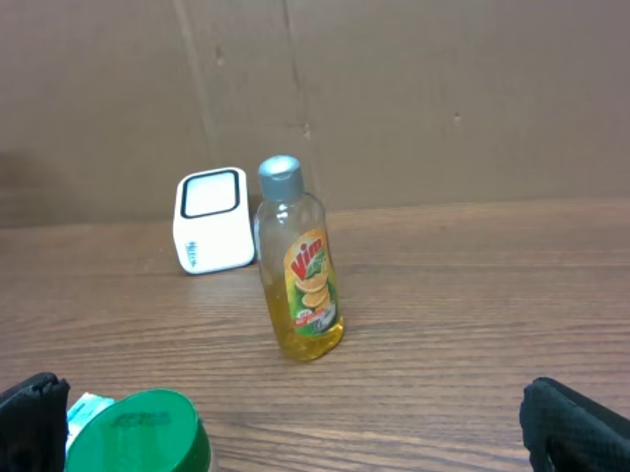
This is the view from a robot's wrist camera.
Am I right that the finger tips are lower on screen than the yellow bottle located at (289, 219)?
Yep.
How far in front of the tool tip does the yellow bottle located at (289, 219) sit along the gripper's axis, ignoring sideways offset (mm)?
That'd be 232 mm.
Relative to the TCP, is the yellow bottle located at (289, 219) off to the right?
nope
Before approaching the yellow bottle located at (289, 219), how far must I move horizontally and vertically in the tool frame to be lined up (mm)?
Move the gripper 13 mm to the left and 57 mm down.
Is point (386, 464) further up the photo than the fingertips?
Nope.
